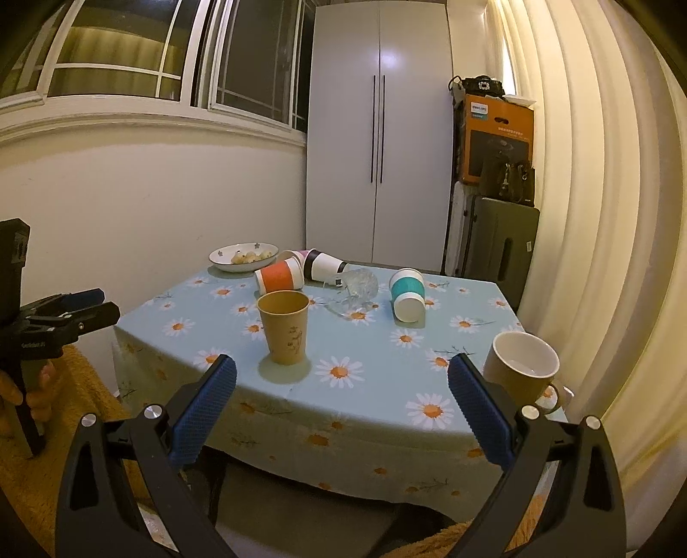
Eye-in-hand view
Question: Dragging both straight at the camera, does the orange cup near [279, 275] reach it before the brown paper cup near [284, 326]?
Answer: no

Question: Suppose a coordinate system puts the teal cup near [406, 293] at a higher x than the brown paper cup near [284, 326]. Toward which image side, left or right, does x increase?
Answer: right

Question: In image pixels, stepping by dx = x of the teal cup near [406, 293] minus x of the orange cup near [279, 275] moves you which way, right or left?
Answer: right

